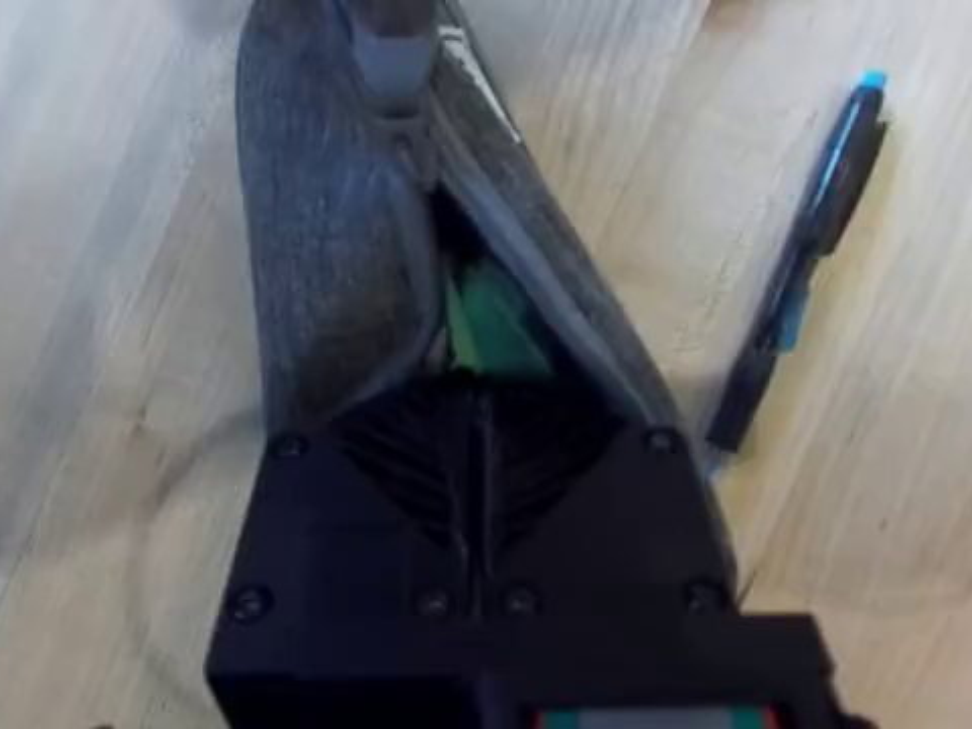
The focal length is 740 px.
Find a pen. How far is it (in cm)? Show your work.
Location: (841, 173)
Edges: (721, 449), (884, 76)
Span in pixels = √((884 − 721)² + (449 − 76)²) = 407 px
Physical span ≈ 13.3 cm
Depth = focal length × physical span / span in pixels = 740 × 13.3 / 407 = 24.2 cm
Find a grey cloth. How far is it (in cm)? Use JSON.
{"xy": [343, 241], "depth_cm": 19.9}
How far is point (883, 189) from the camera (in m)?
0.25
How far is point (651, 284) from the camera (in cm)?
25.1
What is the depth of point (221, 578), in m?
0.25
